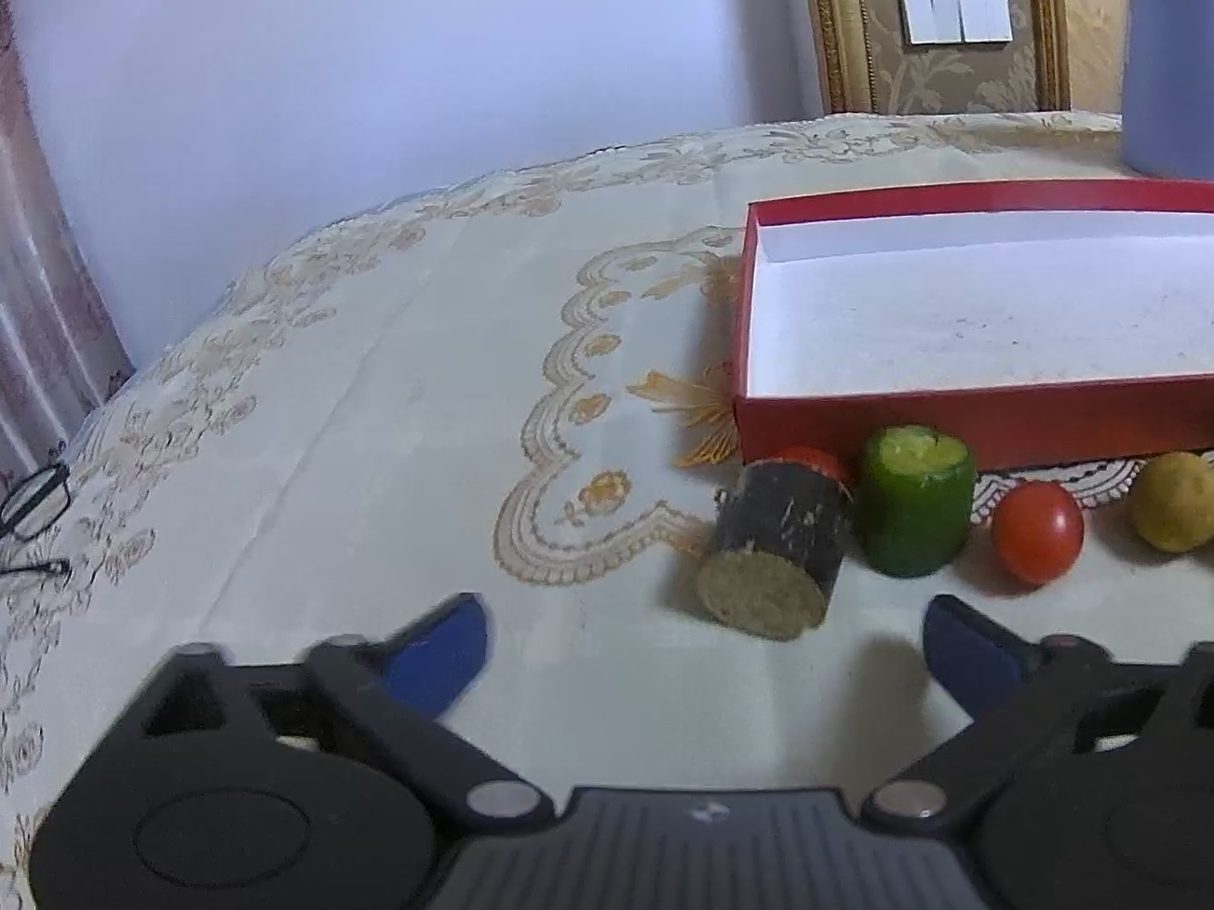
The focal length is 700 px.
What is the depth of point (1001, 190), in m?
0.33
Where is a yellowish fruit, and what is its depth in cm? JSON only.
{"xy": [1178, 507], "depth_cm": 15.6}
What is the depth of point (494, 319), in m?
0.36
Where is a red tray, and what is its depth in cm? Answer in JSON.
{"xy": [1052, 412], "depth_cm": 18.9}
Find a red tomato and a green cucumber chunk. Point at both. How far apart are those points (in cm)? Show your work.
Red tomato: pixel (1038, 533), depth: about 16.0 cm
Green cucumber chunk: pixel (915, 509), depth: about 17.2 cm
Difference in the image plane: about 3.1 cm
Depth difference = 17.2 - 16.0 = 1.2 cm
Straight-line distance = sqrt(difference in the image plane^2 + depth difference^2) = sqrt(3.1^2 + 1.2^2) = 3.3 cm
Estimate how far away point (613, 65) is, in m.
0.86
